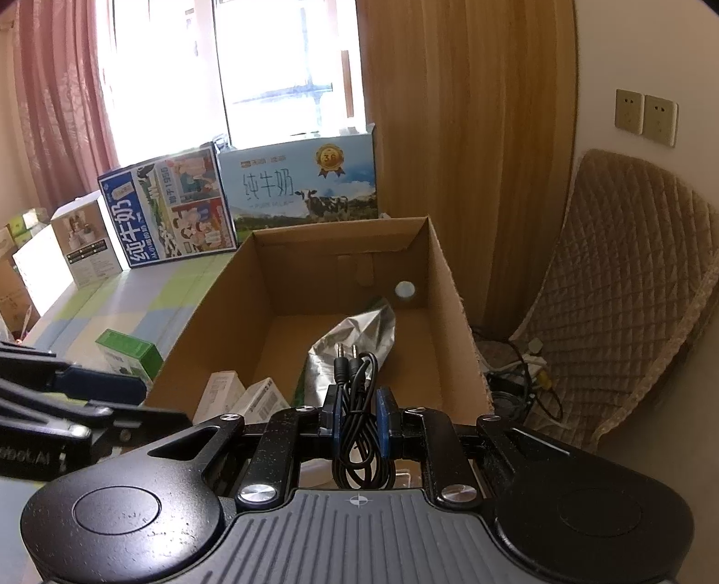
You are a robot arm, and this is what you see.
Taking depth into account, the small green carton seen at x=129, y=354 and the quilted brown chair seen at x=625, y=287 are 0.76 meters apart.
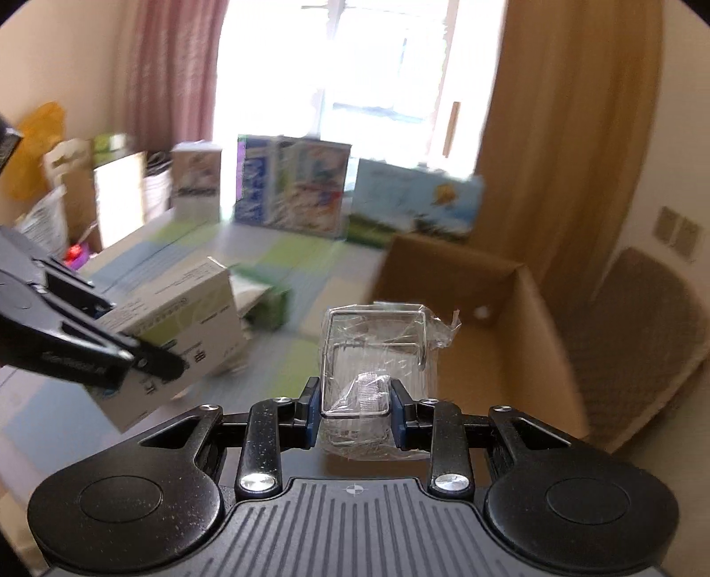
Taking depth into account, the point at x=273, y=469 and the point at x=351, y=259 are 0.62 meters apart.
